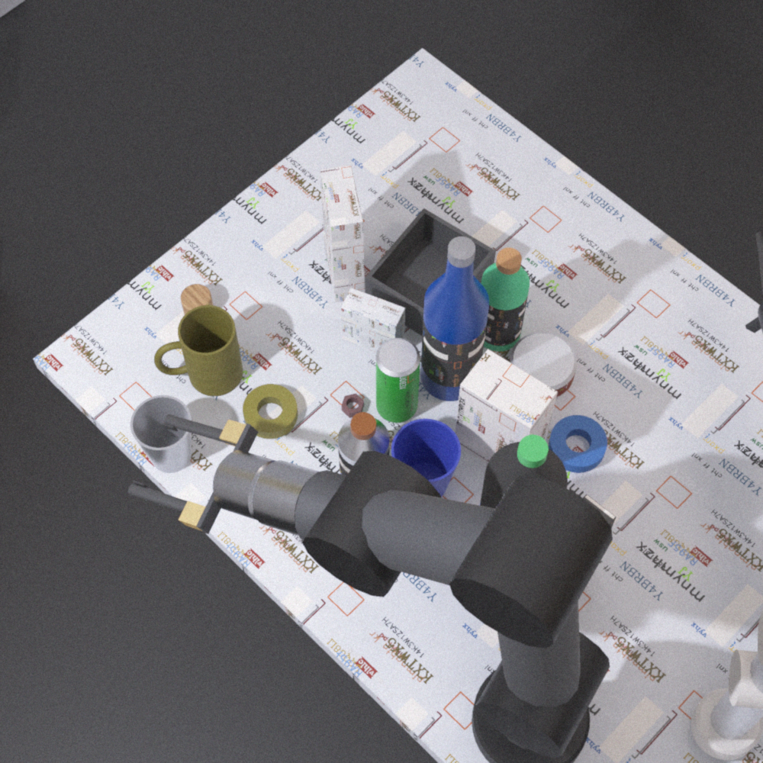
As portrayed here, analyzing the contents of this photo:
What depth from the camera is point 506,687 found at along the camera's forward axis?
4.675 ft

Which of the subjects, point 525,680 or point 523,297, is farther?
point 523,297

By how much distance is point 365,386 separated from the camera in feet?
5.92

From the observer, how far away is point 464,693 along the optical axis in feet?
5.33

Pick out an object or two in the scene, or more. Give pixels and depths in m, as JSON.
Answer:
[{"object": "mug", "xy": [205, 338], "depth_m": 1.798}, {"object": "can", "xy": [397, 380], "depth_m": 1.673}]

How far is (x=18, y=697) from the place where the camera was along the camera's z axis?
2.37 metres

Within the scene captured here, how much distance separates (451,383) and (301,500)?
1.285 feet

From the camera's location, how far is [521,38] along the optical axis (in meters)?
3.02

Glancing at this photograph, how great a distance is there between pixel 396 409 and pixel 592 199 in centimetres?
44.0

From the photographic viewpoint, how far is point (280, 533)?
5.622ft

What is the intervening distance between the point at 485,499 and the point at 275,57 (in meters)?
1.73

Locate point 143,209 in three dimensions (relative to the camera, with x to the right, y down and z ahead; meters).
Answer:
(-0.477, -0.344, 2.818)

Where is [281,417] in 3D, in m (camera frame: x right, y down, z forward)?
(-0.126, 0.045, 1.764)

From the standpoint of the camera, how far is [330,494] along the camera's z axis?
1.41 m

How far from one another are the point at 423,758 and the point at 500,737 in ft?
2.59

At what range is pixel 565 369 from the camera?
5.832ft

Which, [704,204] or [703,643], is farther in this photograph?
[704,204]
